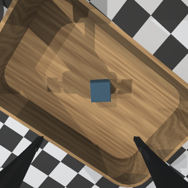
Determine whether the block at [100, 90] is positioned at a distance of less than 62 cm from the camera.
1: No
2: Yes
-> 2
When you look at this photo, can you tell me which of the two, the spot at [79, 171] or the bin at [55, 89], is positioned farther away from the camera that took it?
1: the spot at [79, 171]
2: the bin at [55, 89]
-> 1
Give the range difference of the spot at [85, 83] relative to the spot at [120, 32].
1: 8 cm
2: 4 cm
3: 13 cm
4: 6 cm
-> 1
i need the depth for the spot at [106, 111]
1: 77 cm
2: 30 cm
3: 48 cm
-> 2
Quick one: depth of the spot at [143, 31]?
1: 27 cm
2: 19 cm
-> 1
